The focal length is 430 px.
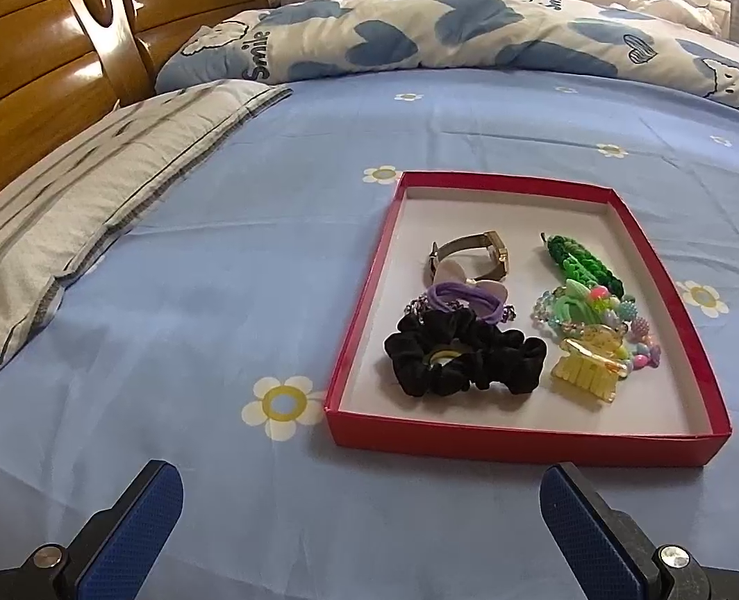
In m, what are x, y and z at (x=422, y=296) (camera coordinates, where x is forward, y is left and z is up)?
(0.289, -0.036, 0.003)

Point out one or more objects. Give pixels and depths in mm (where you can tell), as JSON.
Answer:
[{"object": "folded blue-and-white quilt", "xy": [451, 36], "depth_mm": 791}, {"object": "black scrunchie", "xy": [462, 359], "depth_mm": 222}, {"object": "grey striped pillow", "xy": [55, 234], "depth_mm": 362}, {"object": "shallow red box", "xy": [528, 439], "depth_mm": 173}, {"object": "green braided band", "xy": [583, 265]}, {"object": "purple hair tie", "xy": [465, 298]}]

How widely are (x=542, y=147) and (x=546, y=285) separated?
0.286m

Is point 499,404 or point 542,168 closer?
point 499,404

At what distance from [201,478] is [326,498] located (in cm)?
6.7

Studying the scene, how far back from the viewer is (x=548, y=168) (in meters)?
0.450

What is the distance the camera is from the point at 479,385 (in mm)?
213

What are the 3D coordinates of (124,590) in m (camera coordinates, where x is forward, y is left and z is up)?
(0.064, 0.052, -0.060)

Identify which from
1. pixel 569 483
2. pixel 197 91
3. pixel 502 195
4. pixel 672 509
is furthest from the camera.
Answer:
pixel 197 91

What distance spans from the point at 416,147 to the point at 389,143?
39 millimetres

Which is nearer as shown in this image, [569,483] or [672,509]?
[569,483]

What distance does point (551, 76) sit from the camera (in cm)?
77.1

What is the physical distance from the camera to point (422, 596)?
144 mm

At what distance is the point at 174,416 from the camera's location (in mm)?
225

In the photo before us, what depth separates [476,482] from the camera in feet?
0.598

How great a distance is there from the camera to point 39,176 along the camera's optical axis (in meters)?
0.521

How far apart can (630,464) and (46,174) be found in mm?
788

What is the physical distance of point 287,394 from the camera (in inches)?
9.19
